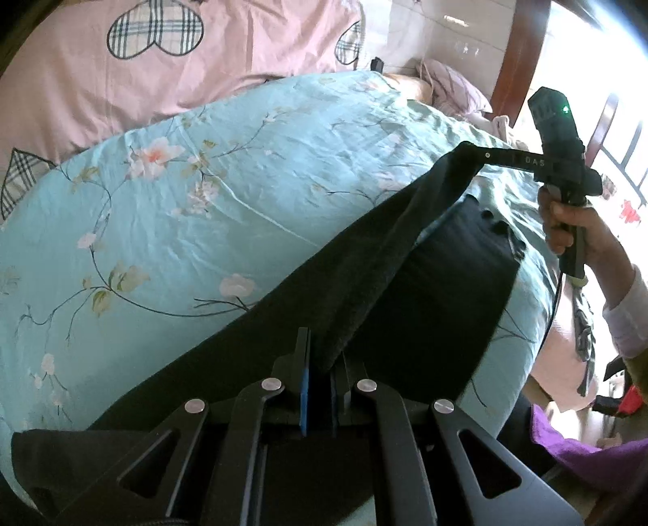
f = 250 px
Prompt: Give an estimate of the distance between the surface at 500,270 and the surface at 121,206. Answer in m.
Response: 0.500 m

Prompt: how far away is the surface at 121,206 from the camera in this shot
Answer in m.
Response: 0.267 m

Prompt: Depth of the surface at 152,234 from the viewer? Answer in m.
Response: 0.252 m

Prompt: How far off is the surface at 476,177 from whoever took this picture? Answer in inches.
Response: 13.0 in

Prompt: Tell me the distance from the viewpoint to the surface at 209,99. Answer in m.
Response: 0.421 m

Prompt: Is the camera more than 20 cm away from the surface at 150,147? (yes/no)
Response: Yes

